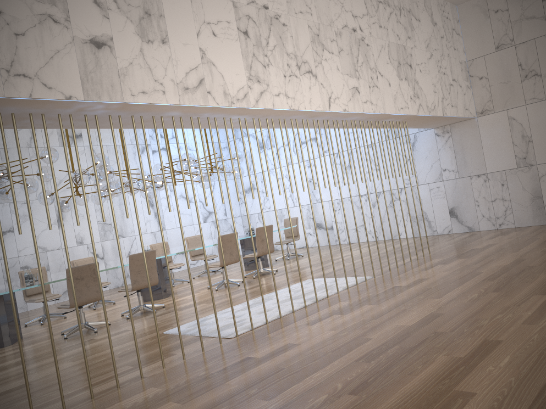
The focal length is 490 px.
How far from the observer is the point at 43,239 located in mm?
11488

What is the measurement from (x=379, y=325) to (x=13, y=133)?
395 inches

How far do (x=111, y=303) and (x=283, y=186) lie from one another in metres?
5.47

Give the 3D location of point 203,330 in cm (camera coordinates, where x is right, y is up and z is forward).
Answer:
(-84, -152, 589)

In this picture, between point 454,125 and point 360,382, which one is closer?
point 360,382

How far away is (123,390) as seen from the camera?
165 inches

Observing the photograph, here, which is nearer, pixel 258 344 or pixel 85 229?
pixel 258 344

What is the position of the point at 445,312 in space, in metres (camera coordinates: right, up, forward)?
(1.71, -1.07, 4.85)

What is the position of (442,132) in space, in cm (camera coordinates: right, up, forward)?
(391, 168, 1125)

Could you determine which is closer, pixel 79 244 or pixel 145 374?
pixel 145 374

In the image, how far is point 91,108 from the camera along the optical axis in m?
4.42

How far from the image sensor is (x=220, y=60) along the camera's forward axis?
533 centimetres

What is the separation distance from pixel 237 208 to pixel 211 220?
3.98 ft

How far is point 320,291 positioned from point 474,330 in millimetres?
3037

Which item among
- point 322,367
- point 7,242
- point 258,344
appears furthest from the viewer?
point 7,242

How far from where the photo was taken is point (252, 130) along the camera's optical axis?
15.4 meters

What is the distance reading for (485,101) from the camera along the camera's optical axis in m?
10.5

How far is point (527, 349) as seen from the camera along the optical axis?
349cm

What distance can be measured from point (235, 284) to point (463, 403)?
21.6ft

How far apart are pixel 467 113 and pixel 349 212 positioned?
13.6ft

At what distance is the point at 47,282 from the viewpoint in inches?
279

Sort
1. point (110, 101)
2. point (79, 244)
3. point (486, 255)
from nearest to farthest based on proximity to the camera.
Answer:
point (110, 101) < point (486, 255) < point (79, 244)

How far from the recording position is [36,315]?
1007cm
